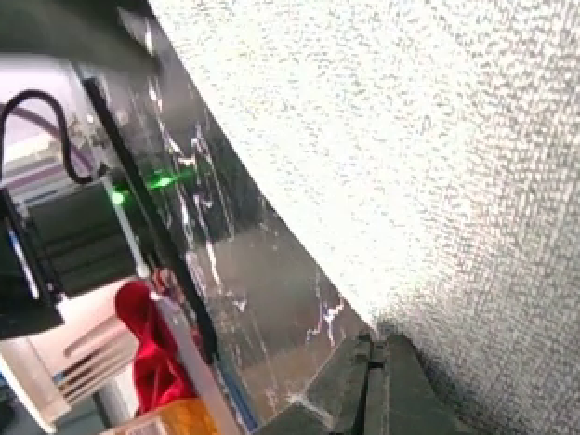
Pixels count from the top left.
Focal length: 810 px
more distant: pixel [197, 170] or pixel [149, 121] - Pixel [149, 121]
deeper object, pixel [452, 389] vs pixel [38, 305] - Pixel [38, 305]
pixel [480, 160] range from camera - 9.3 cm
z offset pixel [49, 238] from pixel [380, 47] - 38.4 cm
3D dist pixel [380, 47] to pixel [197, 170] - 18.7 cm
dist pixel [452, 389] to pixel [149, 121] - 24.9 cm
